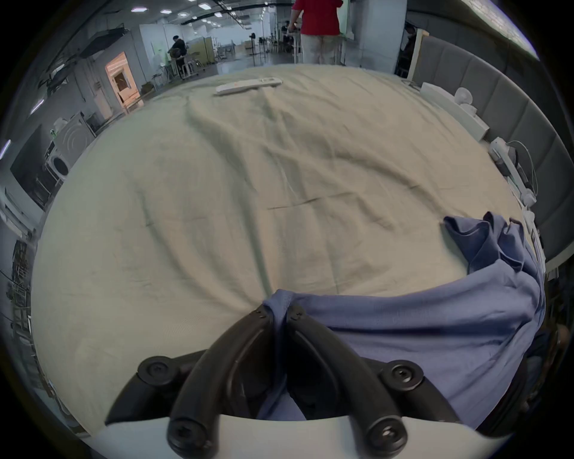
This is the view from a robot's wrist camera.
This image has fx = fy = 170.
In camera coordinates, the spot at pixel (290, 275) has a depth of 11 cm.
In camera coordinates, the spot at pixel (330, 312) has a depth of 10 cm.
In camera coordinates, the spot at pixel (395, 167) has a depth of 15 cm.
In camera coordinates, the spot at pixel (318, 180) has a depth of 14 cm.
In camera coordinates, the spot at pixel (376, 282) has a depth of 10 cm.
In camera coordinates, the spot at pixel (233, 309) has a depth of 10 cm.
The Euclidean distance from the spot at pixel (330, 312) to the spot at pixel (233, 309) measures 6 cm.
